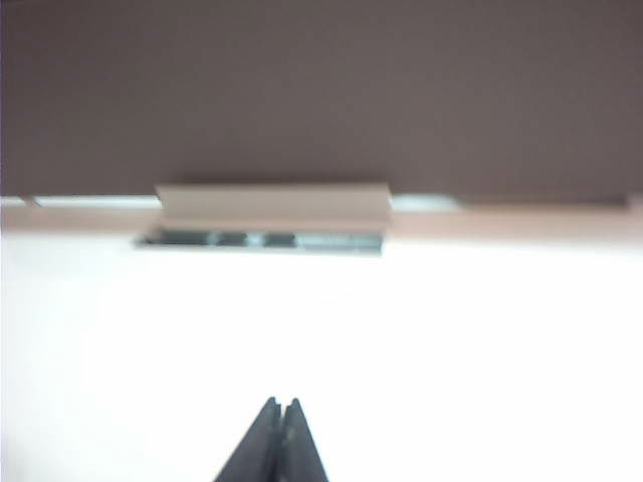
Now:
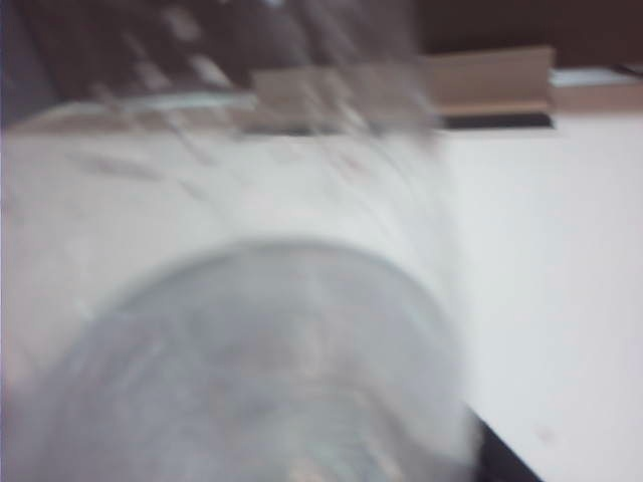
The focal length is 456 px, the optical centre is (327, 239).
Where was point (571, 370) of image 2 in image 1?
out of view
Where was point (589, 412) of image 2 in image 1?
out of view
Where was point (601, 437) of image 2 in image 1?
out of view
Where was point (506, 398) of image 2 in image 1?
out of view
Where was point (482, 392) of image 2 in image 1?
out of view
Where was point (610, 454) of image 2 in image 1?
out of view
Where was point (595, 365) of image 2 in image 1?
out of view
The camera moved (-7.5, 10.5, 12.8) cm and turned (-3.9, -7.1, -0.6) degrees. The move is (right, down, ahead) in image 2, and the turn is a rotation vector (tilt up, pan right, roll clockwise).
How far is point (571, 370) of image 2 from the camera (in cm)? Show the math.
In image 1: out of view, so can't triangulate
Estimated depth ≈ 20.7 cm
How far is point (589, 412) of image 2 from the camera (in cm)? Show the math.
In image 1: out of view, so can't triangulate
Estimated depth ≈ 18.9 cm
